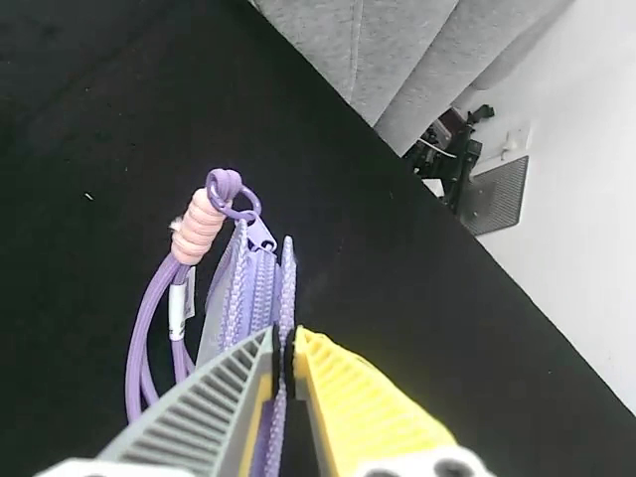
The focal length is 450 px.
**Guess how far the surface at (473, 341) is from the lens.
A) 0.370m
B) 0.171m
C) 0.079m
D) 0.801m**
A)

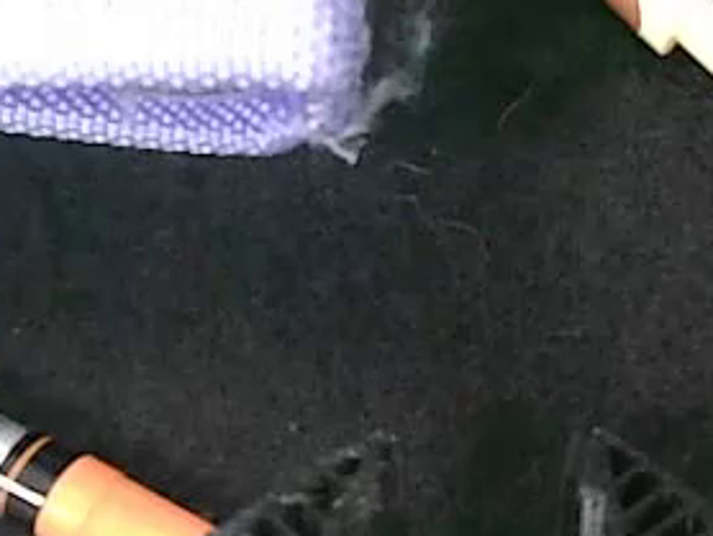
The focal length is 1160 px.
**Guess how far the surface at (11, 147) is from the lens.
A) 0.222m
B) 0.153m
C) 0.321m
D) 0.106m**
B)

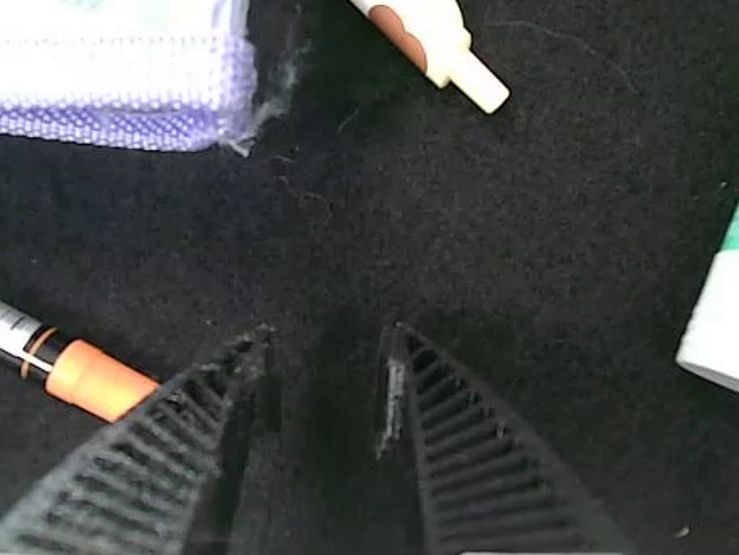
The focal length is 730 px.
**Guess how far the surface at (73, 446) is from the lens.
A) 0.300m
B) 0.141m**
B)

